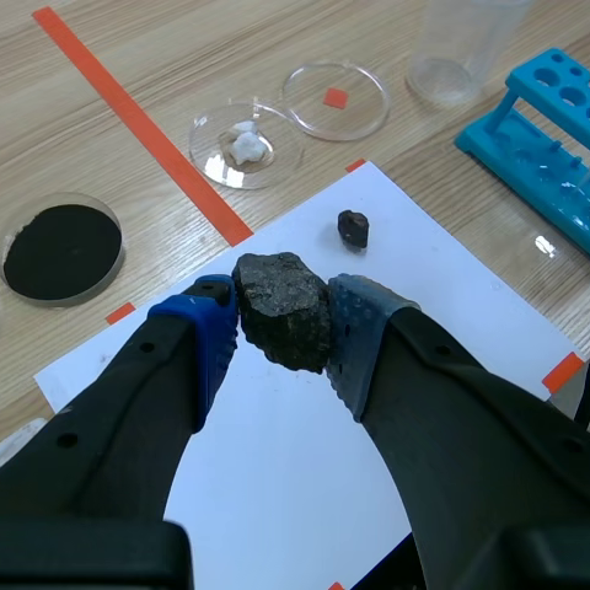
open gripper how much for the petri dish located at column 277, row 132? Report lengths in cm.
9.1 centimeters
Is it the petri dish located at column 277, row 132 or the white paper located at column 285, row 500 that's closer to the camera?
The white paper
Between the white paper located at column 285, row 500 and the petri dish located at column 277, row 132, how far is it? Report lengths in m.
0.284 meters
